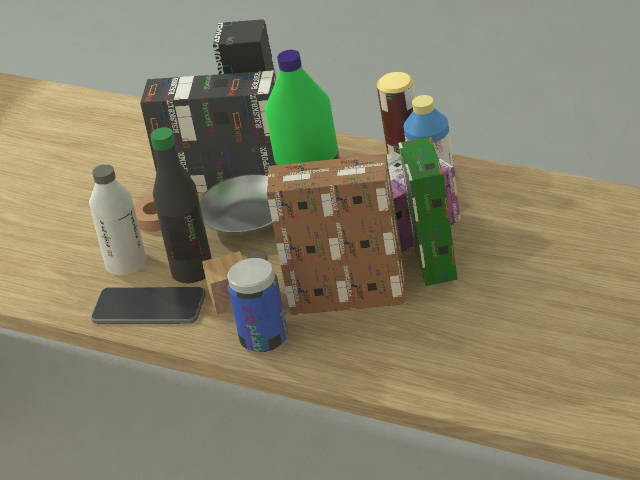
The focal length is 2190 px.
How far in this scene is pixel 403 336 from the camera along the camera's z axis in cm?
287.5

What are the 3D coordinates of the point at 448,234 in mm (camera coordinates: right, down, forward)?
(171, -7, 2908)

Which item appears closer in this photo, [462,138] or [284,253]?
[284,253]

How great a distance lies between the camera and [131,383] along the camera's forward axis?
12.621 ft

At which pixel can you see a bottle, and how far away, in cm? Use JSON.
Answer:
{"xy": [178, 212], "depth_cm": 296.4}

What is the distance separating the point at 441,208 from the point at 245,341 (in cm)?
31.2

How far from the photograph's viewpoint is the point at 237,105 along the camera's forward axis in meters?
3.11

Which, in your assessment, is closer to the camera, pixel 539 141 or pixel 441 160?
pixel 441 160

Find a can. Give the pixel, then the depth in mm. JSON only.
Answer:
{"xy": [395, 106], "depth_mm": 3121}

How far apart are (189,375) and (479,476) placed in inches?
23.43

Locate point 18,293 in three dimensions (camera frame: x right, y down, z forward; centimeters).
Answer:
(-42.3, 7.5, 307.5)

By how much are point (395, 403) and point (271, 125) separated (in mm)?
420

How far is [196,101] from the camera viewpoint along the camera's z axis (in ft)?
10.21

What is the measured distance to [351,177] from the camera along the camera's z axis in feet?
9.26

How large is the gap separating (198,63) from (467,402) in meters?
2.06

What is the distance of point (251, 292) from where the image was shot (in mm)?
2827

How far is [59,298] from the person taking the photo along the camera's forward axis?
3.05m

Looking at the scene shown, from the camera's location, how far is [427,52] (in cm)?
458.0

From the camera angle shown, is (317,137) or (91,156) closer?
(317,137)
